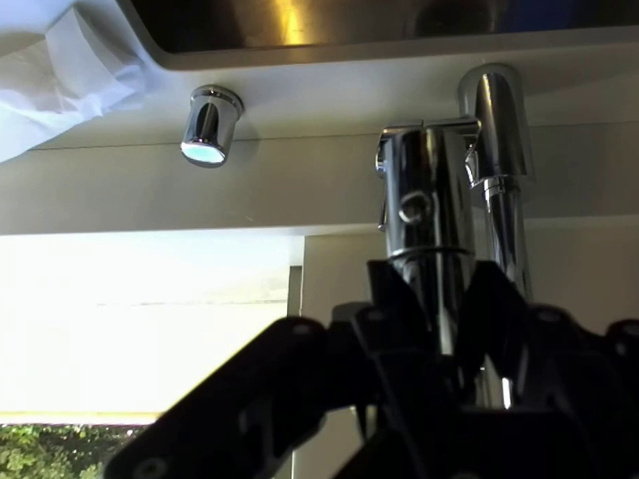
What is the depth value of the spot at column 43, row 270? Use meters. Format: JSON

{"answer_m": 0.598}

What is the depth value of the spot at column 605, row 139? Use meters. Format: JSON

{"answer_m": 0.466}

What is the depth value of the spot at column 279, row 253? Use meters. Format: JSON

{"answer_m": 0.532}

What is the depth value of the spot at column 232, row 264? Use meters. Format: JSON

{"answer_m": 0.564}

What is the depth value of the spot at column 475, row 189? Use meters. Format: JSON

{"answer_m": 0.402}

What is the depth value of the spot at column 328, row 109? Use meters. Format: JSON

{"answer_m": 0.474}

